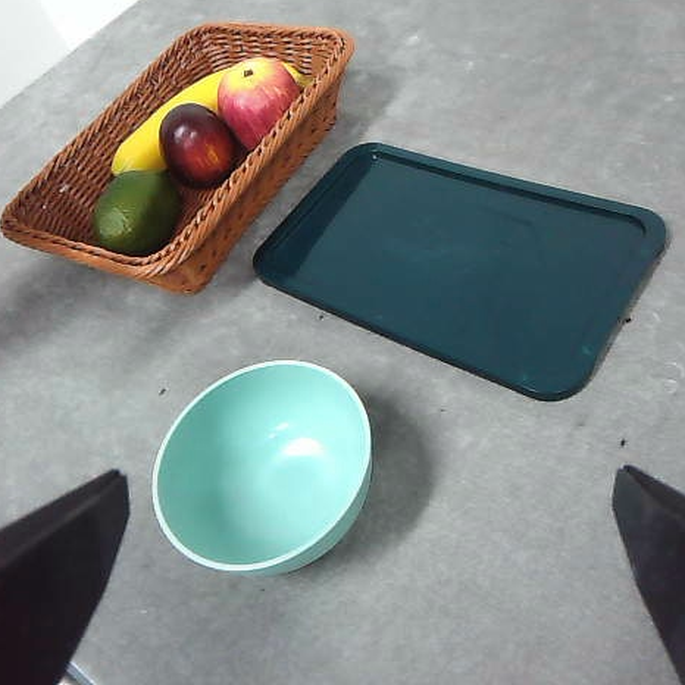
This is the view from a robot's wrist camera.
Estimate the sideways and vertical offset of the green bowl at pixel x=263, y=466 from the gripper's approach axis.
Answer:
0.065 metres left and 0.150 metres down
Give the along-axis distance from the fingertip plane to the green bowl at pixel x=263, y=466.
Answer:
0.240 metres
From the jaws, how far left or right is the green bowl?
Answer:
0.065 metres left
